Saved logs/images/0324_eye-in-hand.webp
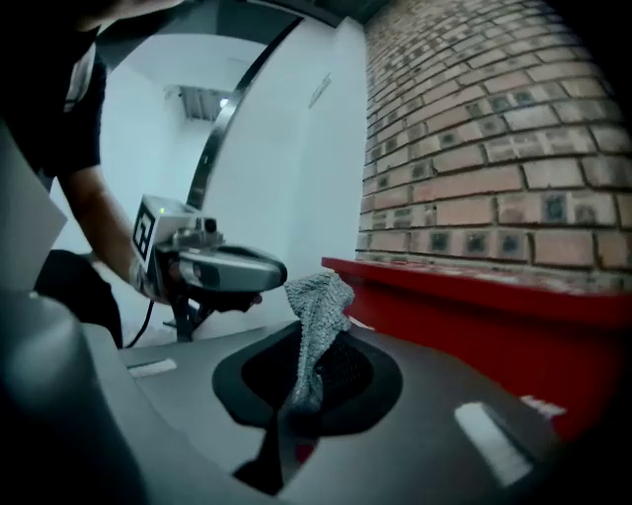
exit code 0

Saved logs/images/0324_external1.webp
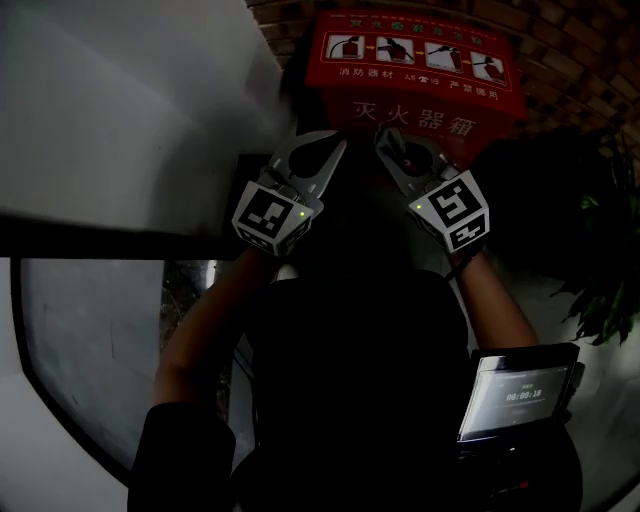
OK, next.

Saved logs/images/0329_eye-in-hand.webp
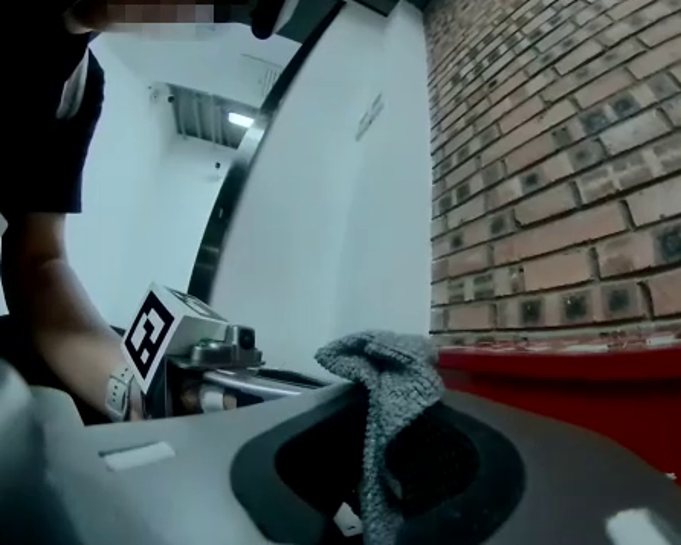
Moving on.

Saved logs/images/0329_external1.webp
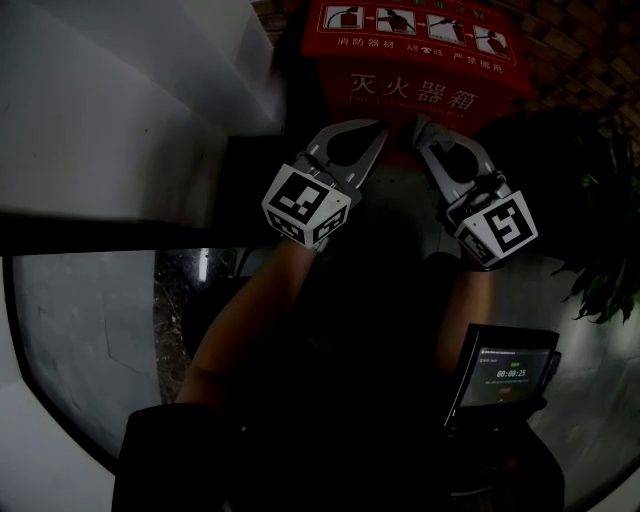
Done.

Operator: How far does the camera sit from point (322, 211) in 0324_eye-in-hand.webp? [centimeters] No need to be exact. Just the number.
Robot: 49
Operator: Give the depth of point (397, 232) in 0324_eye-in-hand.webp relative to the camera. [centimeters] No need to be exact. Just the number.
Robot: 35
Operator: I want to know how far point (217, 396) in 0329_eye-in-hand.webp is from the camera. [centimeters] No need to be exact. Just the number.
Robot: 13
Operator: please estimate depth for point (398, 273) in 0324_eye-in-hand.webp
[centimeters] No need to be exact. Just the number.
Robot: 12
